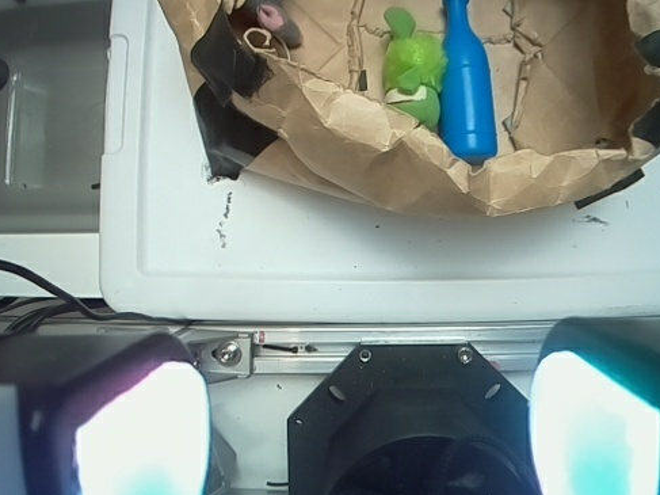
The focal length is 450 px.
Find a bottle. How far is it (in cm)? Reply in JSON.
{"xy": [468, 76], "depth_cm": 26.8}
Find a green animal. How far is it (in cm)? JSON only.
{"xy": [414, 68], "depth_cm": 25.6}
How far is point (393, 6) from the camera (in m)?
0.296
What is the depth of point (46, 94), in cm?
30.2
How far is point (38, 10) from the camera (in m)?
0.308
